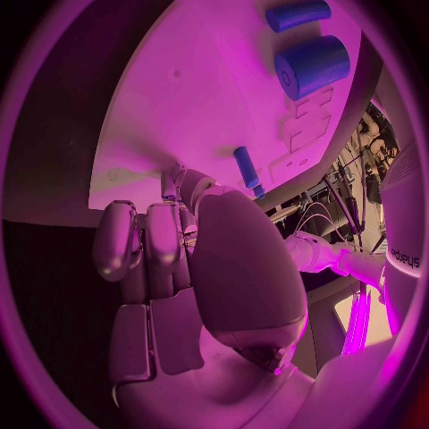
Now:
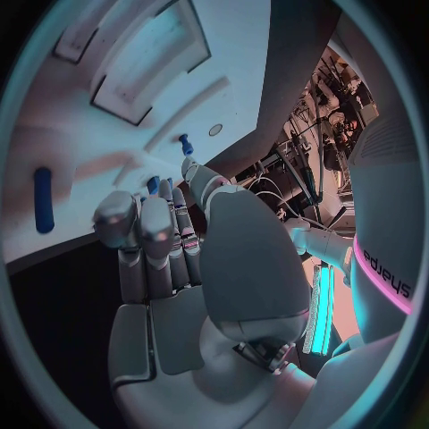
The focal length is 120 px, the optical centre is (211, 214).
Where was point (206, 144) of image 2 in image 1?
[292, 170]
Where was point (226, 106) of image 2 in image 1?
[311, 149]
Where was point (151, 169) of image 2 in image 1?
[262, 179]
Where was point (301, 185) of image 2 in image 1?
[347, 214]
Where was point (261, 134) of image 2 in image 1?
[319, 166]
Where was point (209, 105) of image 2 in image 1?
[306, 148]
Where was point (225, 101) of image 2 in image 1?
[312, 146]
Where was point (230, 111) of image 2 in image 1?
[311, 151]
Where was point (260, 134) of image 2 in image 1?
[319, 166]
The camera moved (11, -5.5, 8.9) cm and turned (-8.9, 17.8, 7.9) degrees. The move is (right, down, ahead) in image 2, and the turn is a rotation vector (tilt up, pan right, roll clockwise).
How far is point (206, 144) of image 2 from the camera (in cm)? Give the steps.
Same point in image 1: (292, 170)
Lens distortion: too large to triangulate
Depth ≈ 18.7 cm
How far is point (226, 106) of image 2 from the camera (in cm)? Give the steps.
Same point in image 1: (311, 149)
Lens distortion: too large to triangulate
Depth ≈ 13.0 cm
